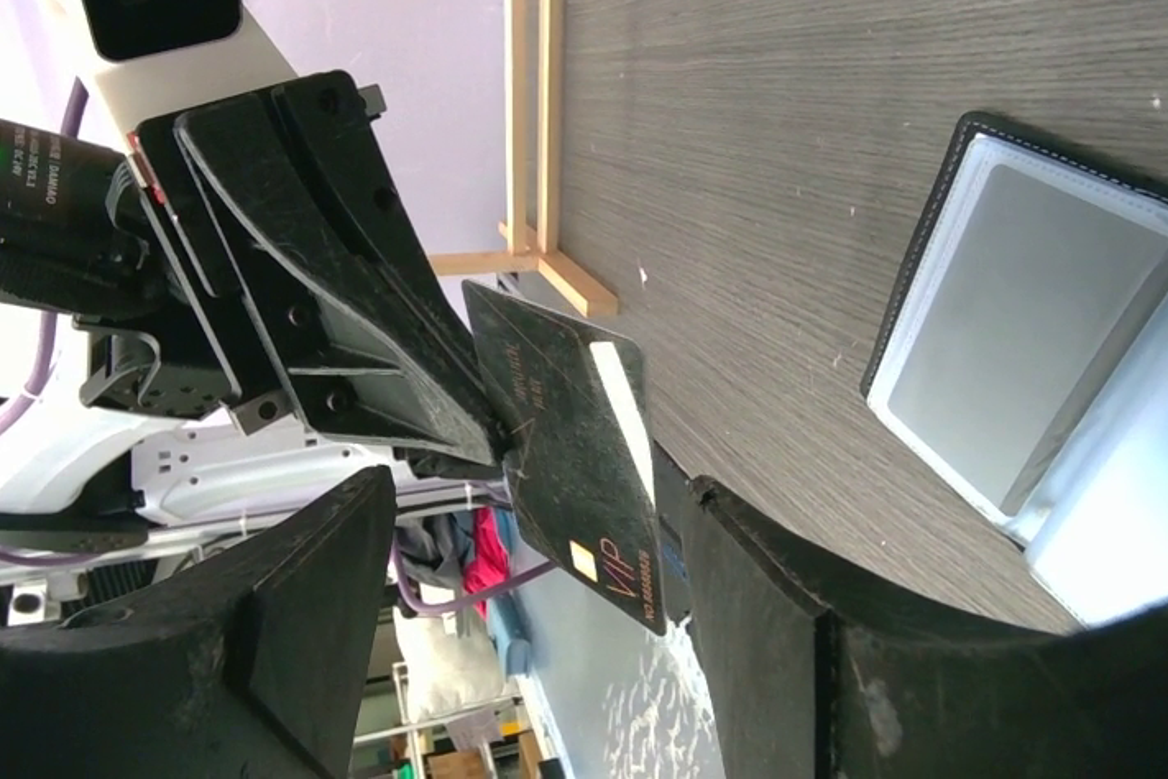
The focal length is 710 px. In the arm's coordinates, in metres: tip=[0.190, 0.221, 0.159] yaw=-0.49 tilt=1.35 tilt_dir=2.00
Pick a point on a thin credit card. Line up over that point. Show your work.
Thin credit card: at (561, 367)
Spot straight below the gripper: (608, 472)
Offset right in the image ~ -0.002 m
Offset up in the image ~ 0.023 m
Image right, in the arm's axes = (cos(yaw), sin(yaw)) = (cos(-0.49), sin(-0.49)) = (0.882, -0.471)
Image up, in the arm's axes = (-sin(yaw), cos(yaw)) = (0.471, 0.882)
Move = offset right * image right + offset up * image up = -0.002 * (0.882, -0.471) + 0.023 * (0.471, 0.882) = (0.009, 0.021) m
New position = tip + move = (0.190, 0.221) + (0.009, 0.021) = (0.199, 0.242) m
Length of the move = sqrt(0.009**2 + 0.021**2) = 0.023 m
Lined up to begin with (within 0.02 m)? 0.023 >= 0.02, so no
